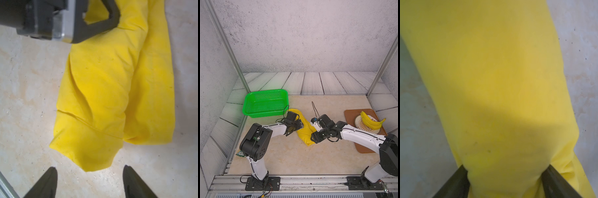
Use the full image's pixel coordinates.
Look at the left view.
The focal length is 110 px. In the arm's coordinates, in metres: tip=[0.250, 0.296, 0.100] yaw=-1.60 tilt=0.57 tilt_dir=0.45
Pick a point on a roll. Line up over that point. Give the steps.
Roll: pixel (114, 94)
Where the gripper would land: (102, 155)
Gap right in the picture ≈ 0.013 m
Gap up in the picture ≈ 0.060 m
Picture right, in the arm's axes = (cos(yaw), sin(yaw)) = (cos(-1.60), sin(-1.60)) = (-0.029, -1.000)
Picture up, in the arm's axes = (-sin(yaw), cos(yaw)) = (1.000, -0.029)
Move = gap right × picture right + gap up × picture up = 0.013 × (-0.029, -1.000) + 0.060 × (1.000, -0.029) = (0.060, -0.015) m
New position = tip + move = (0.250, 0.296) + (0.060, -0.015) = (0.310, 0.281) m
Distance to move = √(0.060² + (-0.015)²) = 0.062 m
Lined up before moving (within 0.02 m)? 0.062 ≥ 0.02, so no
